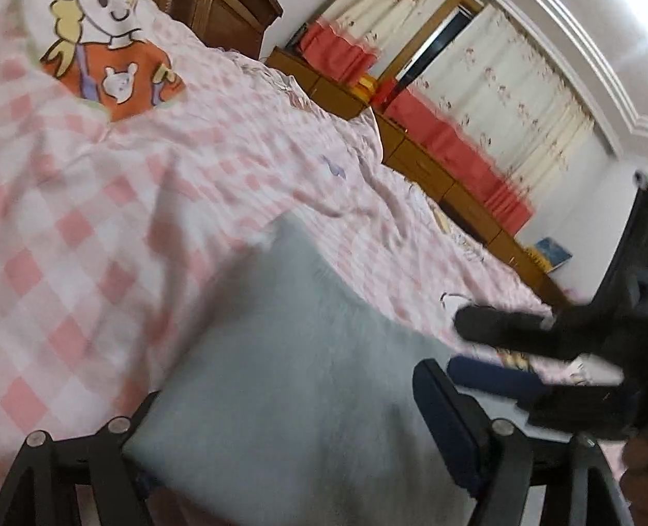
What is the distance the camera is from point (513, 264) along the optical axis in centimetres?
238.4

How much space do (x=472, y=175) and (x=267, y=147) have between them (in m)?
2.635

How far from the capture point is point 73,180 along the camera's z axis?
118 mm

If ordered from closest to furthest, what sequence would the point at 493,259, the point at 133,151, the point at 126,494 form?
the point at 126,494, the point at 133,151, the point at 493,259

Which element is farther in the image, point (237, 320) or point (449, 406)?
point (237, 320)

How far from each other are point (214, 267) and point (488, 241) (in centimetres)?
274.0

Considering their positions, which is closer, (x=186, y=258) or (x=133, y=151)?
(x=186, y=258)

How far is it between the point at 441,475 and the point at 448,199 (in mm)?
2477

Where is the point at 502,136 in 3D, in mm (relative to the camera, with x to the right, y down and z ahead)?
(1620, -1151, 2379)

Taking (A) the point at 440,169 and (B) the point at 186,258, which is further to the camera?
(A) the point at 440,169

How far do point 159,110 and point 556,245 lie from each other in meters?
3.436

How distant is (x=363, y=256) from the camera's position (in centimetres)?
37.8

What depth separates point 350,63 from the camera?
205.0 cm

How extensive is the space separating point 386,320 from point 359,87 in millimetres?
2373

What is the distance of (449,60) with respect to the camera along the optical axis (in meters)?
2.160

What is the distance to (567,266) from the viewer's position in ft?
7.674

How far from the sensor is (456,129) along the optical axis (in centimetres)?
240.0

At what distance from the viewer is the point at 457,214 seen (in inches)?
93.80

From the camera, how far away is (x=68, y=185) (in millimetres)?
115

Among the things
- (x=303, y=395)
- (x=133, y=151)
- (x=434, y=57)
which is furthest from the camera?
(x=434, y=57)

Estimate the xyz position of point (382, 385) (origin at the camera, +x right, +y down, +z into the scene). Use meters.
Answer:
(0.032, 0.065, 0.158)

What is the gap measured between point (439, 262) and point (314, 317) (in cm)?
43.8

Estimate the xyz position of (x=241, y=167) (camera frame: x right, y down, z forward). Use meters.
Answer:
(-0.080, -0.095, 0.297)
